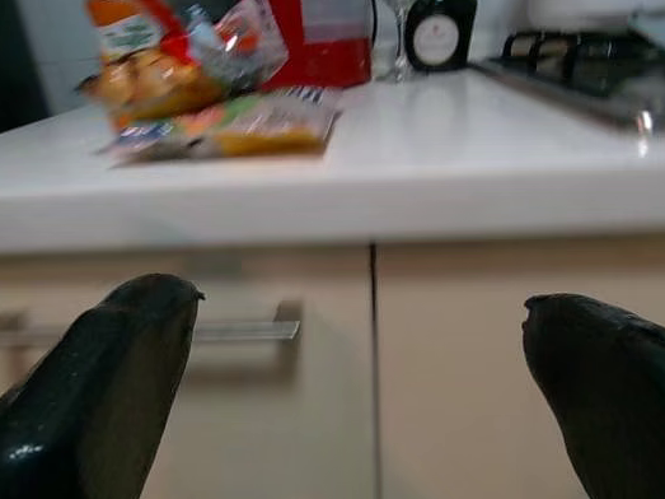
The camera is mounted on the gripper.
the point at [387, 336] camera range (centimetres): 32
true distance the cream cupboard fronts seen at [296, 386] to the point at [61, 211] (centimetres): 18
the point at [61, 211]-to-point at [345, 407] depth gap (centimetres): 7
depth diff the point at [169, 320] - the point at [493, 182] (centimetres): -17
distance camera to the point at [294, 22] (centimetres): 55
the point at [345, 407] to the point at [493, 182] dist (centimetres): 18
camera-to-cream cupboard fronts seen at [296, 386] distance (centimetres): 34
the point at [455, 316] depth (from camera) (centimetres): 31
